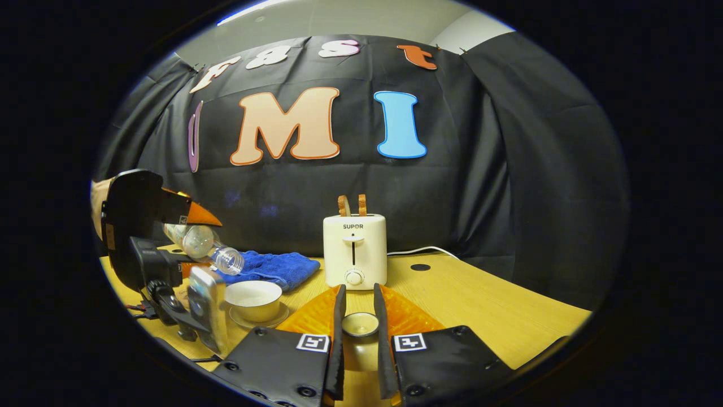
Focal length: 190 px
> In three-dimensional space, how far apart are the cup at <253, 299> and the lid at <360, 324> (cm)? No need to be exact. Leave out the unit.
19
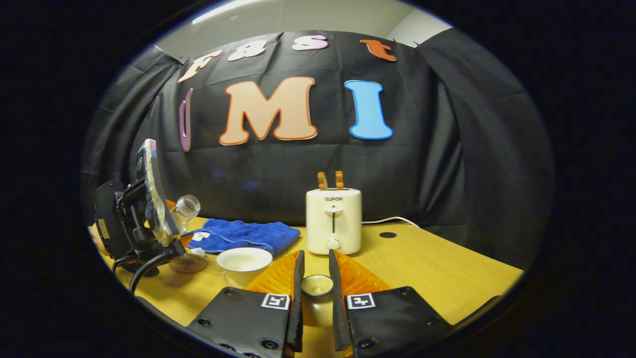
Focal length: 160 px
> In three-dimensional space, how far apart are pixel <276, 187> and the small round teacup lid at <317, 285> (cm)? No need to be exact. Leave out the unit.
52
